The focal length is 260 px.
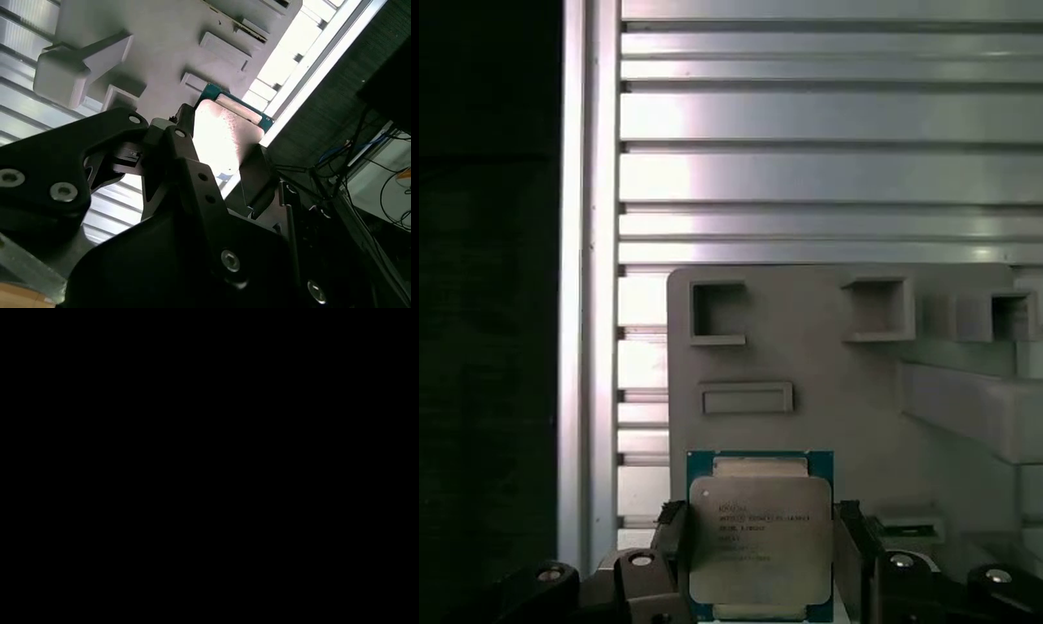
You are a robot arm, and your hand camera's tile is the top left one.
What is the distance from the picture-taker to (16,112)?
32.9 cm

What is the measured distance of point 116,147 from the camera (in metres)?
0.101

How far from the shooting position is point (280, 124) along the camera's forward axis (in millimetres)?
332

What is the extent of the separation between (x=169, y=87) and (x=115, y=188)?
0.624 feet

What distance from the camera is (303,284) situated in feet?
0.225

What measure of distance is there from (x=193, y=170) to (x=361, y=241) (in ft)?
3.768

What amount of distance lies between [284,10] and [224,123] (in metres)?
0.161

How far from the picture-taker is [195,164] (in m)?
0.093

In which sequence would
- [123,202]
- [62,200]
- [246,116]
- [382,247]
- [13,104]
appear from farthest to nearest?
[382,247] → [123,202] → [13,104] → [246,116] → [62,200]

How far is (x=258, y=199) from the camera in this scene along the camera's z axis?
134 millimetres

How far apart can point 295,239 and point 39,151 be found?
84 mm

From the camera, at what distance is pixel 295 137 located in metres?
1.272

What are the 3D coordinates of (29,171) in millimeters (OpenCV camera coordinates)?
(-45, 5, 65)

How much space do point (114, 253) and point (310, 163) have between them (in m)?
1.430

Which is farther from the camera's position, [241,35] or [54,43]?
[54,43]

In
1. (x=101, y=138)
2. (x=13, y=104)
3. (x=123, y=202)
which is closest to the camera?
(x=101, y=138)

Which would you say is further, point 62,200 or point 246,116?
point 246,116

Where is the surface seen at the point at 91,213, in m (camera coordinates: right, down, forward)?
(-0.189, 0.103, 0.424)

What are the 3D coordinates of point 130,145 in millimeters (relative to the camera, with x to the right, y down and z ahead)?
(-31, -3, 107)

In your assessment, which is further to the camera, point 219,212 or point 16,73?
point 16,73

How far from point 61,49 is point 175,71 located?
12.0 centimetres

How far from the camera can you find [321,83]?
3.690ft

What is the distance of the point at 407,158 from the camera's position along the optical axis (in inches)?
45.97
